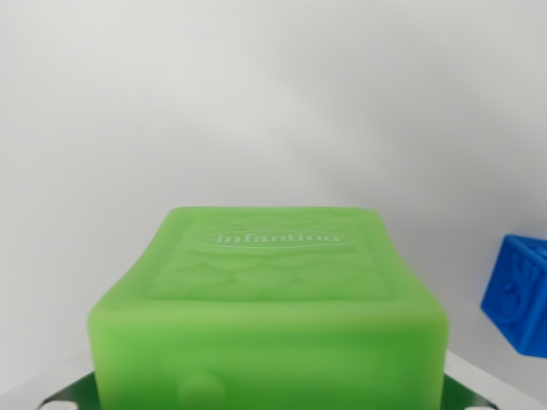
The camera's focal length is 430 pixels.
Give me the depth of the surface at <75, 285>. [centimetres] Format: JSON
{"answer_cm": 28.1}
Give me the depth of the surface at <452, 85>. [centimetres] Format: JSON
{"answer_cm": 24.9}
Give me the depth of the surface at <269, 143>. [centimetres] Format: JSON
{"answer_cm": 25.7}
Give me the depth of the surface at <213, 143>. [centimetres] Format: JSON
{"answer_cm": 25.7}
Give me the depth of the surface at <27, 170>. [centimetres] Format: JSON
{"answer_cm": 26.0}
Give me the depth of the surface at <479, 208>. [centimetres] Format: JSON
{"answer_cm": 27.0}
